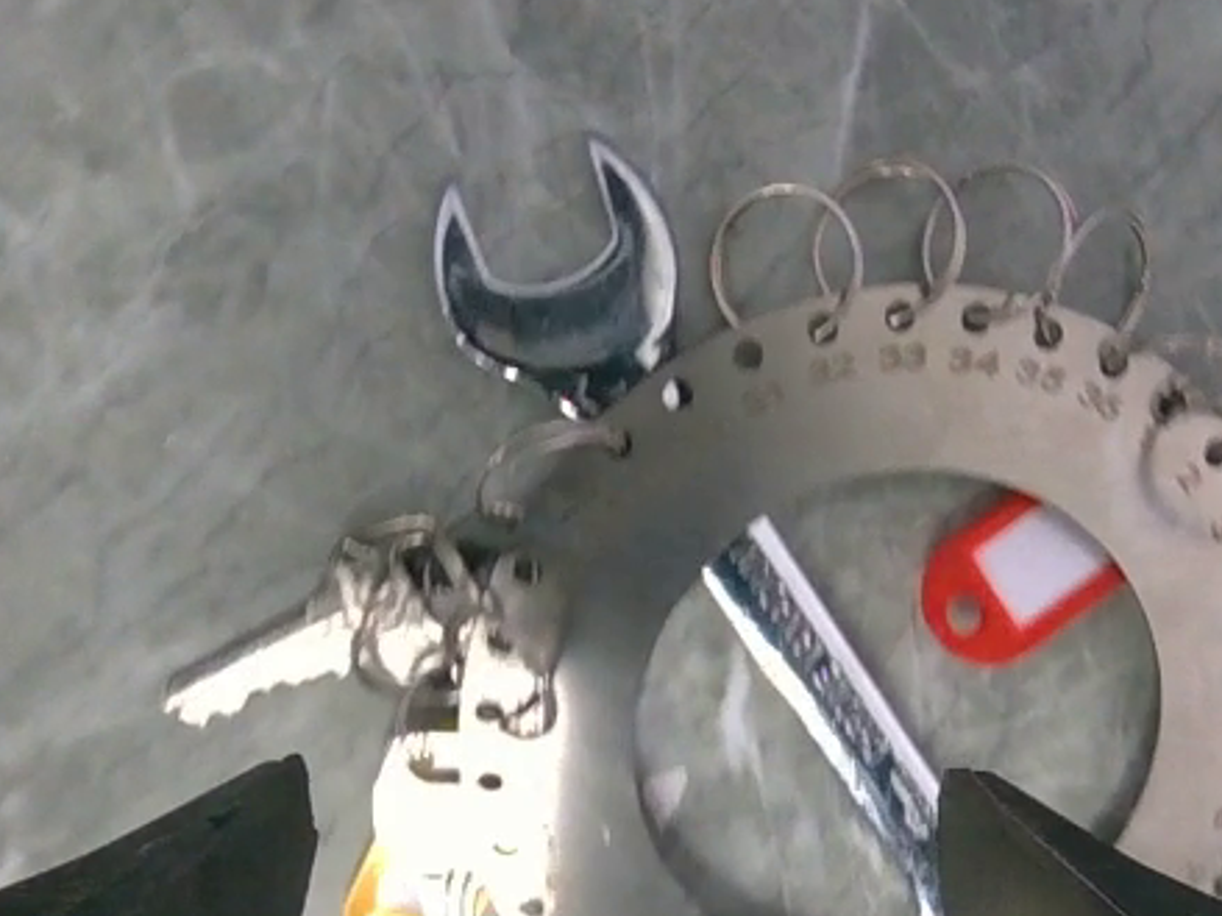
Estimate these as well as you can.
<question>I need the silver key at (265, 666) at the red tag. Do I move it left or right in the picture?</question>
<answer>right</answer>
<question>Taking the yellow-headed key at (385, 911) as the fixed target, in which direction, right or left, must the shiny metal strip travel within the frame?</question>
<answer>left</answer>
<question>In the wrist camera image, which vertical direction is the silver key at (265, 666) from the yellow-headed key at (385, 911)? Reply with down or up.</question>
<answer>up</answer>
